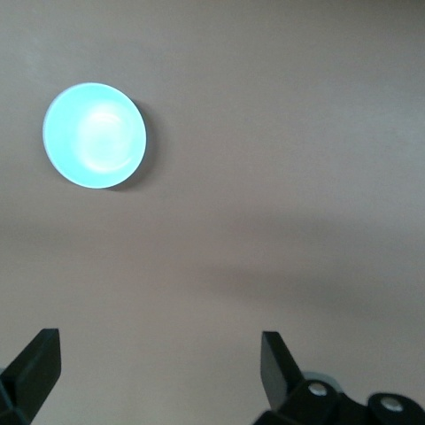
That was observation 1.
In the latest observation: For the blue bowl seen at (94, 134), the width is 12.2 centimetres.
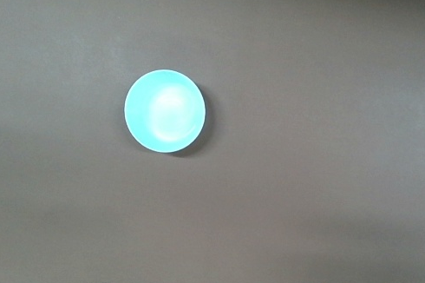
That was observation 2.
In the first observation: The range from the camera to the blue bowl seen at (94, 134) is 43.6 centimetres.
